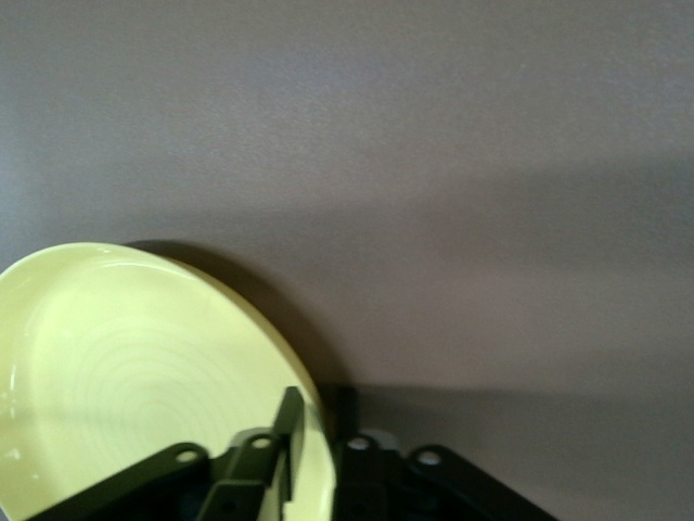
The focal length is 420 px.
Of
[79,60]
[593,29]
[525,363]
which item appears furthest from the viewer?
[79,60]

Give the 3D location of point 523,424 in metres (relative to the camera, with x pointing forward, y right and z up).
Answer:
(0.137, 0.057, -0.054)

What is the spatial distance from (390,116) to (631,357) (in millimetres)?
102

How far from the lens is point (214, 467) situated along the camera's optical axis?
11.5 centimetres

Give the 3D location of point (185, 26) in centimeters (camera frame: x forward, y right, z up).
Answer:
(14.0, -5.5, 7.9)

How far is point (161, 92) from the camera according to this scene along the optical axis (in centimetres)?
14.8

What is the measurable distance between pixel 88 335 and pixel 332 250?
11.6cm

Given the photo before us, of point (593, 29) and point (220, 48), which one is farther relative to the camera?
point (220, 48)

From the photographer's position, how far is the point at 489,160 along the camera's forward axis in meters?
0.12

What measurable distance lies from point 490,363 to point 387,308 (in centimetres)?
3.8

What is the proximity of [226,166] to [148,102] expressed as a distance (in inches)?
1.51

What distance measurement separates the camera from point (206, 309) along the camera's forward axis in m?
0.15

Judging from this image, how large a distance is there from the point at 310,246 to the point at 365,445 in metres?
0.07

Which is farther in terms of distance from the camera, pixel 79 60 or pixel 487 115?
pixel 79 60

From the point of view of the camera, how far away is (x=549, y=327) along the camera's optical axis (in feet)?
0.42

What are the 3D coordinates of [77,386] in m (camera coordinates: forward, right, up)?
(0.187, -0.123, -0.056)

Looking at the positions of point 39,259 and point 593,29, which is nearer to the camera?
point 593,29

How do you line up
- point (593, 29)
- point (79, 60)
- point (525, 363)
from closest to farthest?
point (593, 29) → point (525, 363) → point (79, 60)

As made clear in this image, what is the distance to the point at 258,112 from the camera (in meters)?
0.14

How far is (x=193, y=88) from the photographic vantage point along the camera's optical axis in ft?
0.47

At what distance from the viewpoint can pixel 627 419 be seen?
0.13 meters

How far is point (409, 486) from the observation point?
10.9 cm

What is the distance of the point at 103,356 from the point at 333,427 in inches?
4.09
